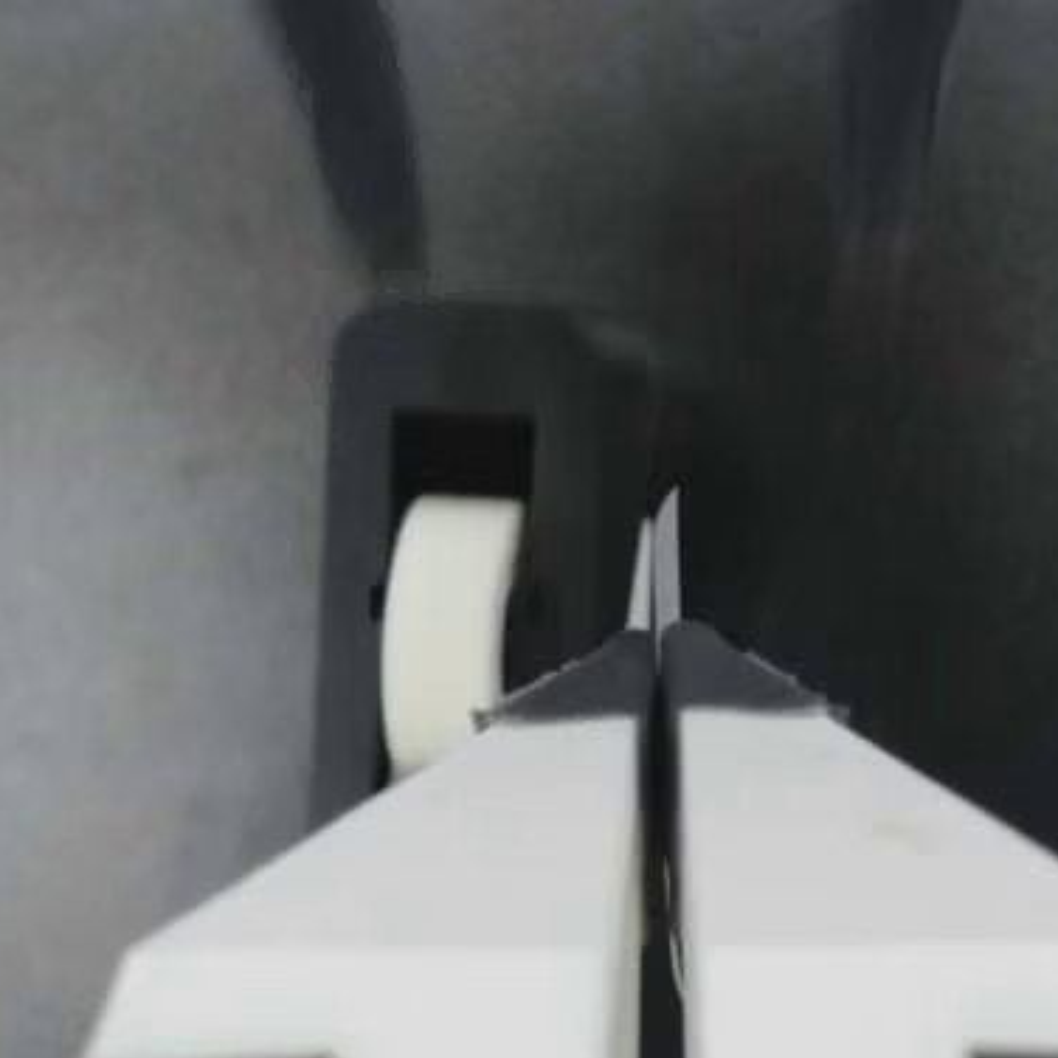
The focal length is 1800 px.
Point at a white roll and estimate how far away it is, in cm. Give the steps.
Location: (451, 583)
Edge pixels: (384, 629), (501, 643)
Apparent size = √((501 - 384)² + (643 - 629)²) = 118 px
Actual size ≈ 2.1 cm
Depth = focal length · actual size / apparent size = 1800 · 2.1 / 118 = 32.0 cm
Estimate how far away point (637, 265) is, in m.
0.390
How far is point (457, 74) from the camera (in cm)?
40.3
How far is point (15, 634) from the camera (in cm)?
39.1
